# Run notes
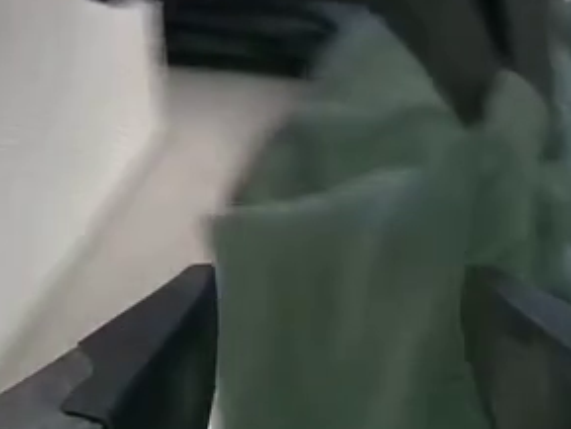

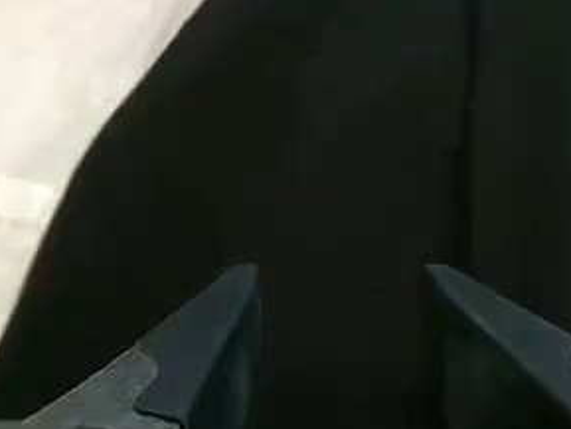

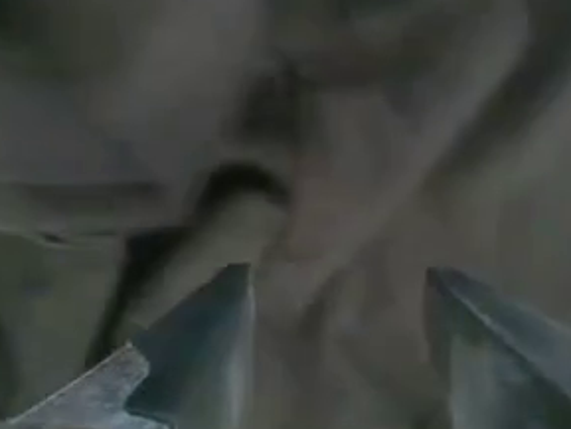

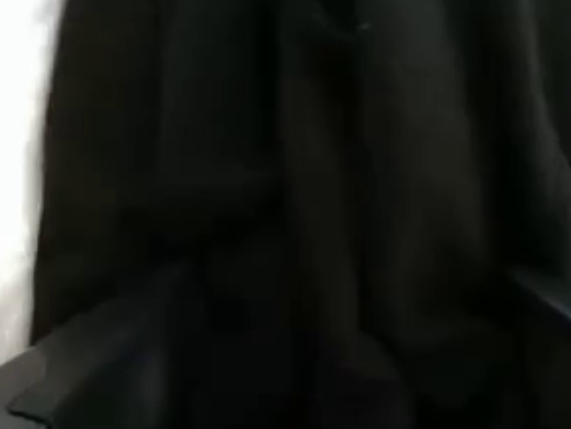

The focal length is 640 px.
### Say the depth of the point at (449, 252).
The photo places the point at (449, 252) at a depth of 10.2 cm.

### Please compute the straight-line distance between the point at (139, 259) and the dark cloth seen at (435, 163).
Going straight from the point at (139, 259) to the dark cloth seen at (435, 163) covers 4.8 cm.

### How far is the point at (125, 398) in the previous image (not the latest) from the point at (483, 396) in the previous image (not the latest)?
The distance of the point at (125, 398) in the previous image (not the latest) from the point at (483, 396) in the previous image (not the latest) is about 4.6 cm.

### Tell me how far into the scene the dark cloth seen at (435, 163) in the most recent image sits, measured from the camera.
The dark cloth seen at (435, 163) in the most recent image is at a depth of 10.0 cm.

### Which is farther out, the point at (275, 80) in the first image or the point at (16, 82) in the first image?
Depth comparison of the point at (275, 80) in the first image and the point at (16, 82) in the first image: the farther is the point at (275, 80) in the first image.

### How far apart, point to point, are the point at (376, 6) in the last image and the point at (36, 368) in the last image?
The real-world distance between the point at (376, 6) in the last image and the point at (36, 368) in the last image is approximately 7.1 cm.

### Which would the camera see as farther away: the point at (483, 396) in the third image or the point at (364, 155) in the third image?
As for the point at (483, 396) in the third image and the point at (364, 155) in the third image, the farther away is the point at (364, 155) in the third image.

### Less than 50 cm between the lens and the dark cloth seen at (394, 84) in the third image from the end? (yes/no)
yes

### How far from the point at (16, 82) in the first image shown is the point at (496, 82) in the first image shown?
Measured point to point, the point at (496, 82) in the first image shown and the point at (16, 82) in the first image shown are 20.8 cm apart.

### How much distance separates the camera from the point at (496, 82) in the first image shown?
Looking through the camera, the point at (496, 82) in the first image shown is about 13.6 cm away.

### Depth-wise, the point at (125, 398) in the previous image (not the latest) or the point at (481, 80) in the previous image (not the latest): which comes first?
Comparing the point at (125, 398) in the previous image (not the latest) with the point at (481, 80) in the previous image (not the latest), the nearer to the camera is the point at (125, 398) in the previous image (not the latest).

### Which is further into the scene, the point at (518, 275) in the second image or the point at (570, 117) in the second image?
As for the point at (518, 275) in the second image and the point at (570, 117) in the second image, the farther away is the point at (570, 117) in the second image.

